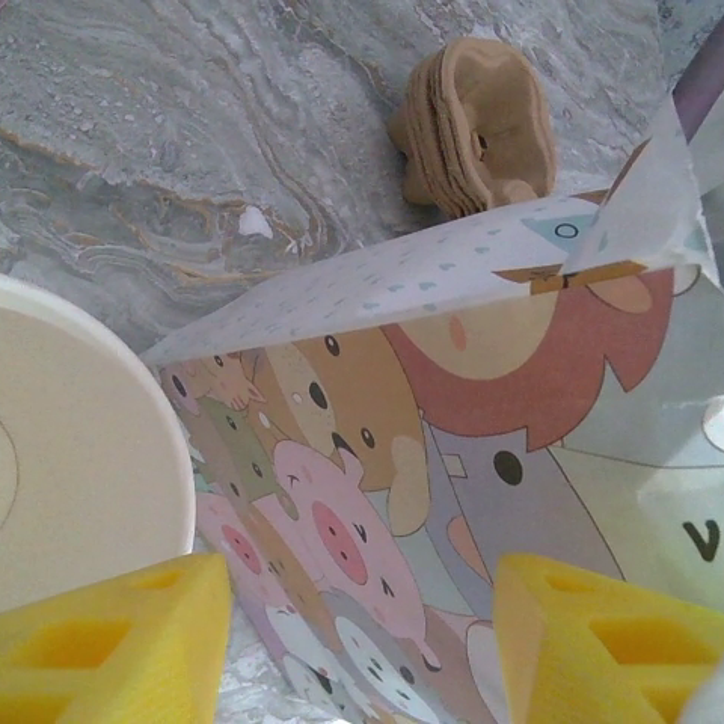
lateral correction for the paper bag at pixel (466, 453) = Right.
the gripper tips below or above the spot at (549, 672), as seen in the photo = Above.
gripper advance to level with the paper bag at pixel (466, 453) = 3 cm.
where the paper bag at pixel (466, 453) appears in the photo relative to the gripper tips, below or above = Above.
